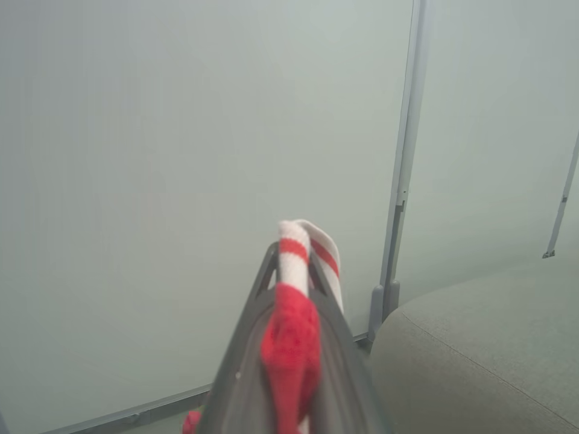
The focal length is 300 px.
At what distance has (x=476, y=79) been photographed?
87.6 centimetres

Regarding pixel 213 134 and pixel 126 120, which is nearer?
pixel 126 120

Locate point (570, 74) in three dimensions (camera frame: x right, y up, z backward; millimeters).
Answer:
(1111, 567, -1099)

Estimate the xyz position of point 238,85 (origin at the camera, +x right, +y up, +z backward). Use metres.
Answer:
(-0.099, 0.257, -0.583)

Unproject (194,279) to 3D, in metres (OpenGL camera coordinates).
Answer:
(-0.202, -0.135, -0.625)

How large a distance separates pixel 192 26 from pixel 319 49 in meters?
0.266

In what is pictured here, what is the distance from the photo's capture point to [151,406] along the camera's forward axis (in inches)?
25.26

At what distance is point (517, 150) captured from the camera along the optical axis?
3.486 ft

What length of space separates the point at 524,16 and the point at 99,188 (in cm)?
129.5

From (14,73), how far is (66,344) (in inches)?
18.36

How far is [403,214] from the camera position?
0.888 meters

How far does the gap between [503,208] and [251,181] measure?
1.036 meters

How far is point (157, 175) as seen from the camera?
549 millimetres

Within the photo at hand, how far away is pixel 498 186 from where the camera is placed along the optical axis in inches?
41.99

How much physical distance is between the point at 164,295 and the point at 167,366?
0.175 metres

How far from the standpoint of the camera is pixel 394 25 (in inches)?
28.26

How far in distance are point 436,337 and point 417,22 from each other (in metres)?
0.750

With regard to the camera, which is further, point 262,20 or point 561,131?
point 561,131

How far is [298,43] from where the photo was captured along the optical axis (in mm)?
621

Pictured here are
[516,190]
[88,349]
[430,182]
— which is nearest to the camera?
[88,349]

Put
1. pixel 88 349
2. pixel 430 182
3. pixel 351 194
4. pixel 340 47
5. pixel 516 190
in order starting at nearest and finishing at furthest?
1. pixel 88 349
2. pixel 340 47
3. pixel 351 194
4. pixel 430 182
5. pixel 516 190

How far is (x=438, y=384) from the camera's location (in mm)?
458

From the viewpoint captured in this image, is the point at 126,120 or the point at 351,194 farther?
the point at 351,194
